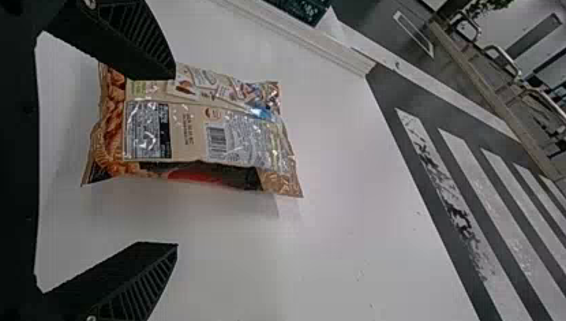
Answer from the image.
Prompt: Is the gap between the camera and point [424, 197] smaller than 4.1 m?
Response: Yes

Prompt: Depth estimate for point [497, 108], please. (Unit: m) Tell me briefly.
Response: I'd say 5.82 m.

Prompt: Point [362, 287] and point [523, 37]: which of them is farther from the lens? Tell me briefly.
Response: Point [523, 37] is further.

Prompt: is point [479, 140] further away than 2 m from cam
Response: Yes

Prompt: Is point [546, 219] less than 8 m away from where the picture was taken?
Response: Yes

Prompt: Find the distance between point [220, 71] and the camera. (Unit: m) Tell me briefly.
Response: 0.44 m.

